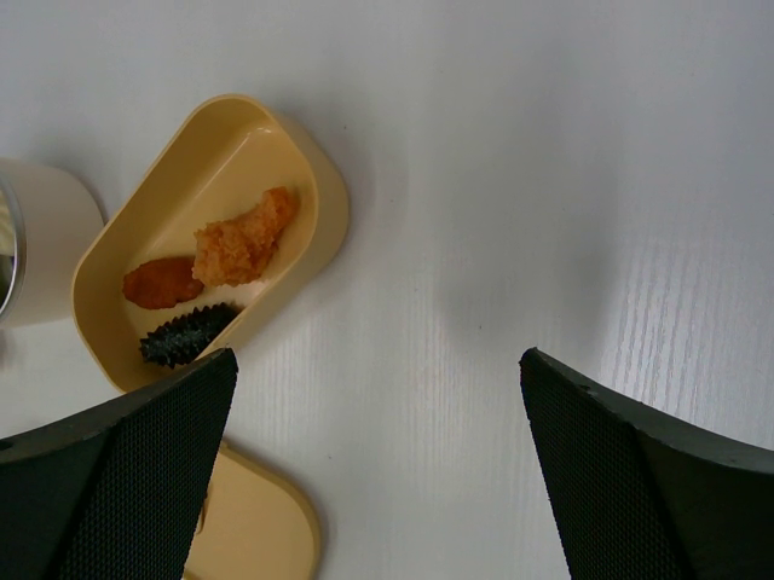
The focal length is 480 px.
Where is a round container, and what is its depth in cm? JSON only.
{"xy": [50, 214], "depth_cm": 29.4}
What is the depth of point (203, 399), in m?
0.122
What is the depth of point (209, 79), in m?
0.293
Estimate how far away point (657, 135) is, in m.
0.209
